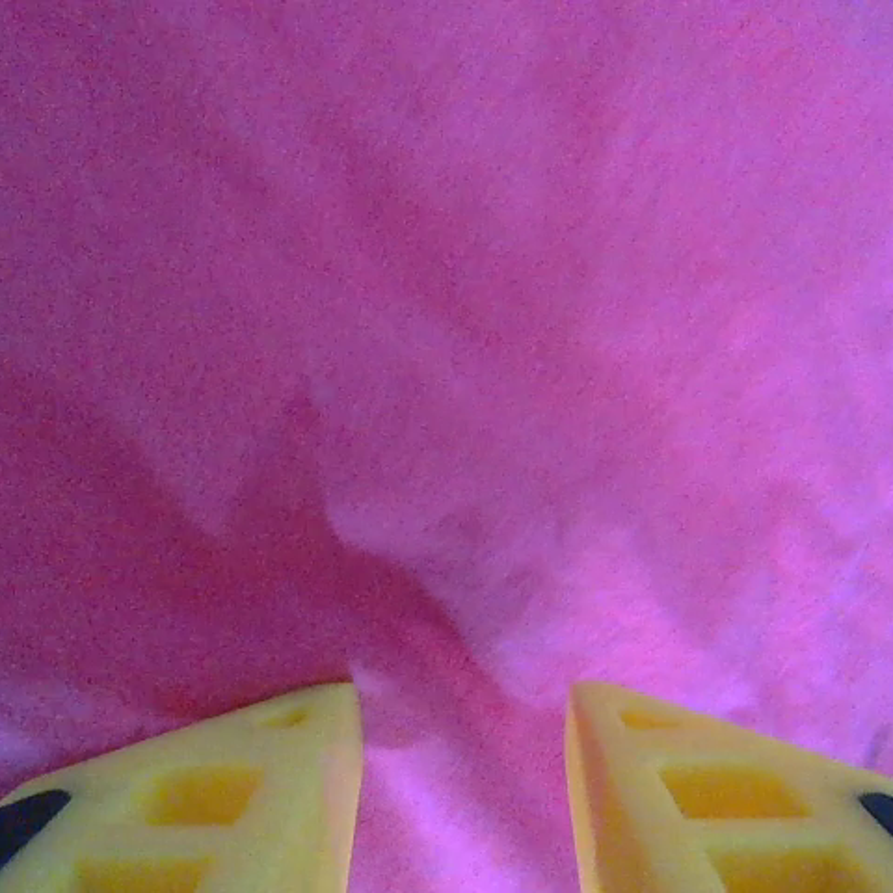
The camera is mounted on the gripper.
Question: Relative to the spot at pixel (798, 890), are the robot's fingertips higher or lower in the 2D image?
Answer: higher

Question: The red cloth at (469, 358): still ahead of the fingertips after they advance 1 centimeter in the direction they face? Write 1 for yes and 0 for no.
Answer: 1

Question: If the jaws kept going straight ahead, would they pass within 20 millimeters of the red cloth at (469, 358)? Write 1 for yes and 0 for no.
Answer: 0

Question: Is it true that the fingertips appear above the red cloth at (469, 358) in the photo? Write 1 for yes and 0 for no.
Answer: 0

